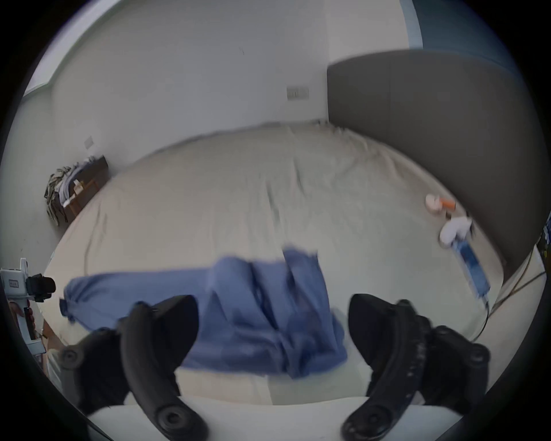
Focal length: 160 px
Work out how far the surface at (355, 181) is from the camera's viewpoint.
Depth: 42.5 centimetres.
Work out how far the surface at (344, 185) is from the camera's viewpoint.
Depth: 41.2 centimetres.
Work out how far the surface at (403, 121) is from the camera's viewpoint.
Depth: 44.3 centimetres.
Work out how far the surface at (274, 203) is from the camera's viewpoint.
Depth: 37.8 centimetres.
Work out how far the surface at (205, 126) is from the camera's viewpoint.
Depth: 111.1 centimetres.
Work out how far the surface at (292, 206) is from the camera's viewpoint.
Depth: 36.5 centimetres.
